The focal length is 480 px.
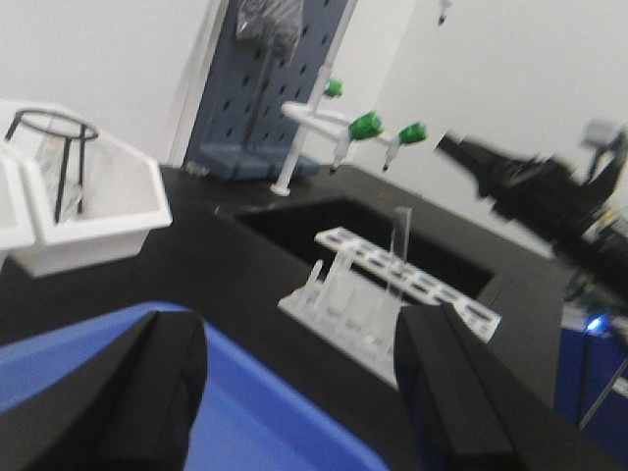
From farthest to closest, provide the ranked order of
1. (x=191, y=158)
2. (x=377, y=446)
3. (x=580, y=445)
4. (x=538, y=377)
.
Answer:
1. (x=191, y=158)
2. (x=538, y=377)
3. (x=377, y=446)
4. (x=580, y=445)

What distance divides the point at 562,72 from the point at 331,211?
30.55 inches

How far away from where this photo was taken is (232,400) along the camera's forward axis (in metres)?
0.414

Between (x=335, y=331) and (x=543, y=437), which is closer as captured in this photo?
(x=543, y=437)

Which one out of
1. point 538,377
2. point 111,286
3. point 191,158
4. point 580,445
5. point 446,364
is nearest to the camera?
point 580,445

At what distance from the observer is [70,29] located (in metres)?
0.666

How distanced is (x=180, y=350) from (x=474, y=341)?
0.201ft

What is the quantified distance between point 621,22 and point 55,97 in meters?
1.355

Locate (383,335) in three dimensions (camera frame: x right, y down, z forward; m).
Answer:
(0.090, 0.129, 0.535)

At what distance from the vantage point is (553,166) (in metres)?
0.468

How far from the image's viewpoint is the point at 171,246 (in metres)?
0.632

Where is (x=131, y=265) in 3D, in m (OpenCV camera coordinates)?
(-0.194, 0.054, 0.560)

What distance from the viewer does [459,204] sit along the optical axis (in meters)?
1.530

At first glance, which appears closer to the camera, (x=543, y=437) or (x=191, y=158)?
(x=543, y=437)

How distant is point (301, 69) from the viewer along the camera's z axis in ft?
3.662

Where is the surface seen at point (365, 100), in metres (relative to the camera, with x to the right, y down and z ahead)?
(0.206, -0.375, 1.550)

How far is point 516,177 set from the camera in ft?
1.527

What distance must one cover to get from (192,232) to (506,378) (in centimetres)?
63.7

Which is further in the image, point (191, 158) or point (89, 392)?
point (191, 158)

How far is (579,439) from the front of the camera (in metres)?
0.074

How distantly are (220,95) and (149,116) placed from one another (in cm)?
14.8

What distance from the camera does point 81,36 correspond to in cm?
68.4

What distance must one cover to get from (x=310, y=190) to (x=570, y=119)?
2.578 feet
